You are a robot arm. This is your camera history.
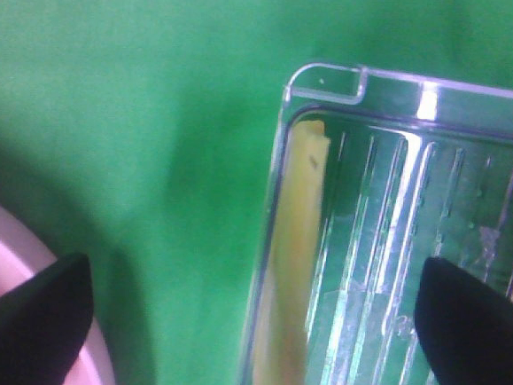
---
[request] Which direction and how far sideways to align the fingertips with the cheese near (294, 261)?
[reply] right by 0.8 cm
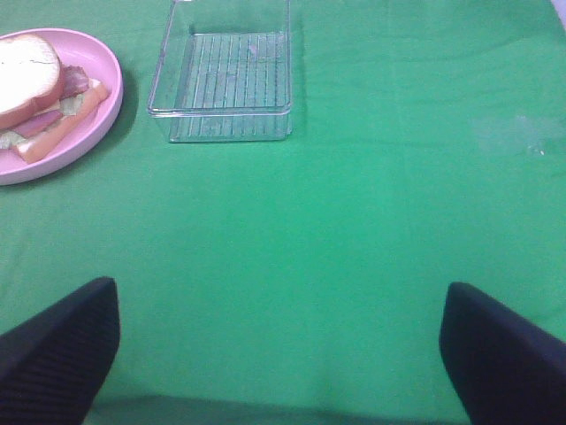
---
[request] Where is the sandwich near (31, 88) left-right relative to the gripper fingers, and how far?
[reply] left by 22.9 cm
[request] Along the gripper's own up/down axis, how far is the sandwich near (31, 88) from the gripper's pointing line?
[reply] up by 1.7 cm
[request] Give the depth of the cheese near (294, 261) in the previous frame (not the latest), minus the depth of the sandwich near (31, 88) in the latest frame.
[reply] -31.6 cm
